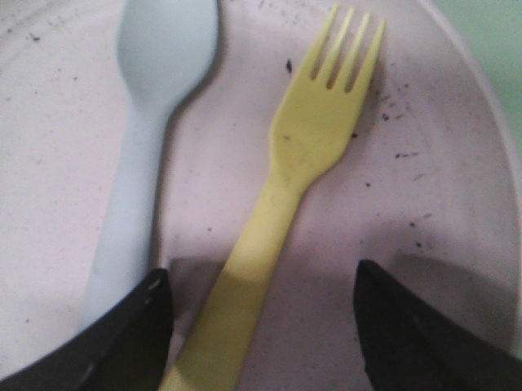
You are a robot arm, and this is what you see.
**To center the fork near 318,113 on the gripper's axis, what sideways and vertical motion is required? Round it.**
right by 0.02 m / up by 0.05 m

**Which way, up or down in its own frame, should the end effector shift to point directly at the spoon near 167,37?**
up

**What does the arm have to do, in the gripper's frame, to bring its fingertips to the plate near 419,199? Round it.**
right by 0.05 m / up by 0.02 m / forward by 0.02 m

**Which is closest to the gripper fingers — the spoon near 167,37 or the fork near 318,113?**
the fork

